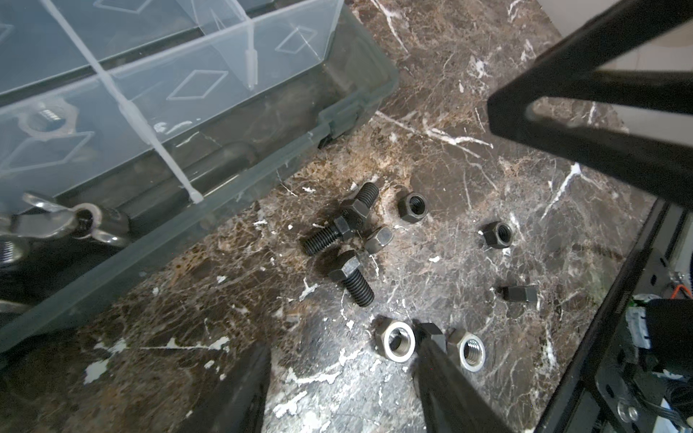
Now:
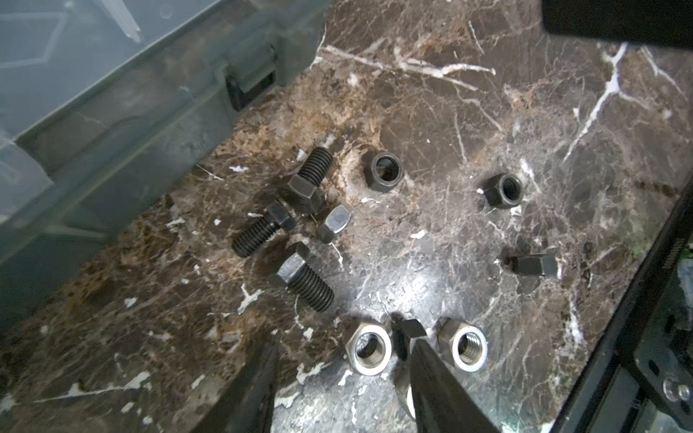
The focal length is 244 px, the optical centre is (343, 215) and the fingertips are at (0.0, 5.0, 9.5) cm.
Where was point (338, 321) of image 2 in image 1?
[373, 318]
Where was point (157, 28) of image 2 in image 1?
[266, 83]
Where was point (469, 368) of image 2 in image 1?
[472, 369]
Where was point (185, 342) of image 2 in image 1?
[258, 317]
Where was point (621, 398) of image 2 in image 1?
[586, 417]
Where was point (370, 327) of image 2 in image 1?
[400, 323]
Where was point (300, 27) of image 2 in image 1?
[375, 103]
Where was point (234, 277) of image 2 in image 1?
[299, 271]
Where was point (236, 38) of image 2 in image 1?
[340, 106]
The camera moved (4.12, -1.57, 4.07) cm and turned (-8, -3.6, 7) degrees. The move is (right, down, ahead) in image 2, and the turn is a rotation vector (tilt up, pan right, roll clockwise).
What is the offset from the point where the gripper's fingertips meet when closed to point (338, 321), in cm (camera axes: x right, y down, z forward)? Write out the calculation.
Same point in image 1: (373, 318)
Lens distortion: small
Corrected for the turn = (373, 318) rotated by (8, 3.6, -7) degrees = (397, 276)
Shift in x = 397 - 338 = 59 px
Pixels from centre = 397 - 343 = 54 px
Depth = (focal length × move right - pixels from centre × move ahead) / shift = (244 × 4.12 - 54 × 4.07) / 59 = (1005.28 - 219.78) / 59 = 785.5 / 59 = 13.3 cm
Right of the camera ≈ -0.2 cm
Down from the camera ≈ 5.5 cm
From the fingertips = (right, down, depth) - fingertips = (-0.2, 5.5, 13.3) - (0.0, 5.0, 9.5) = (-0.2, 0.5, 3.8) cm
Between the fingers? no
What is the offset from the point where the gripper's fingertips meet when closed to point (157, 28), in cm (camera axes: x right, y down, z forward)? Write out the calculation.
Same point in image 1: (266, 83)
Lens distortion: small
Corrected for the turn = (266, 83) rotated by (8, 3.6, -7) degrees = (258, 49)
Shift in x = 258 - 157 = 101 px
Pixels from centre = 258 - 343 = -85 px
Depth = (focal length × move right - pixels from centre × move ahead) / shift = (244 × 4.12 - (-85) × 4.07) / 101 = (1005.28 - (-345.95)) / 101 = 1351.23 / 101 = 13.4 cm
Right of the camera ≈ -10.3 cm
Down from the camera ≈ -9.7 cm
From the fingertips = (right, down, depth) - fingertips = (-10.3, -9.7, 13.4) - (0.0, 5.0, 9.5) = (-10.3, -14.7, 3.9) cm
Between the fingers? no
